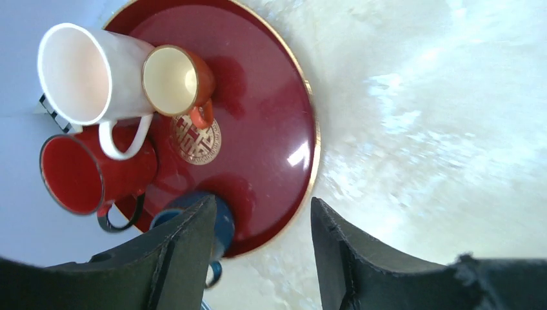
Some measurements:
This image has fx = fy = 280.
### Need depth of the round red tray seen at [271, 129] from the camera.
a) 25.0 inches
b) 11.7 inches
b) 11.7 inches

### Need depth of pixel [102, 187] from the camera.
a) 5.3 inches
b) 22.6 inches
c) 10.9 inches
c) 10.9 inches

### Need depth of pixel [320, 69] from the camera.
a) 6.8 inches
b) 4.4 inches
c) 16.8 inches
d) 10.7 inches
d) 10.7 inches

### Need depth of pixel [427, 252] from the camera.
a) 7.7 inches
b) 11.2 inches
b) 11.2 inches

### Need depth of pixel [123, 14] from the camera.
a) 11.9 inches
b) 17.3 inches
a) 11.9 inches

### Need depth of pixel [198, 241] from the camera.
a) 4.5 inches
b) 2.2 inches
a) 4.5 inches

